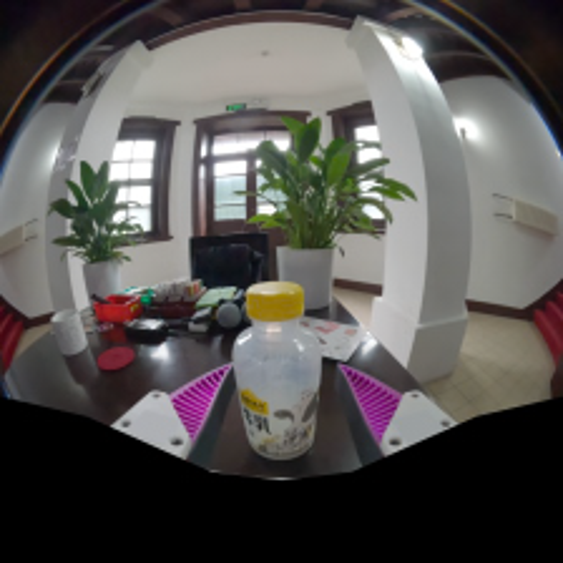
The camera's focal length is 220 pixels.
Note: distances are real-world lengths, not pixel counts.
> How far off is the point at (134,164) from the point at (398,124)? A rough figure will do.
About 12 feet
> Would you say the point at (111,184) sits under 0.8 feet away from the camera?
No
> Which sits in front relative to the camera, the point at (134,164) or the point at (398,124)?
The point at (398,124)
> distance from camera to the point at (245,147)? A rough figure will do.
About 11 feet
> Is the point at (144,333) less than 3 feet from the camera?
Yes
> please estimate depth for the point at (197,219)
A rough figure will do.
About 10 feet
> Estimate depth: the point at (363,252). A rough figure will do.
About 11 feet
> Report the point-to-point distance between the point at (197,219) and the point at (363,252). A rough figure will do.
About 9 feet
